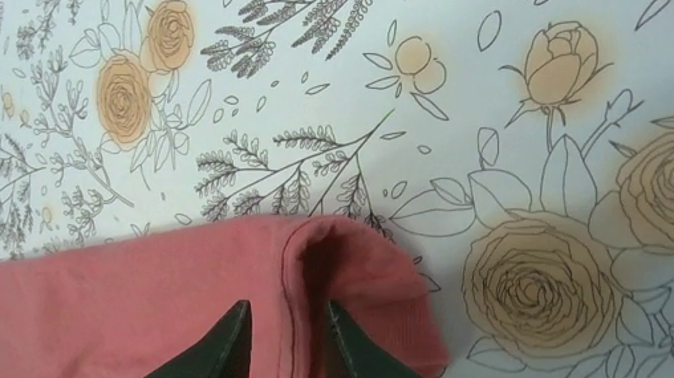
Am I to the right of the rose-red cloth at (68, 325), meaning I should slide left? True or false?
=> true
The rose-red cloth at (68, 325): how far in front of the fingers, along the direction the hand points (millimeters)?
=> 64
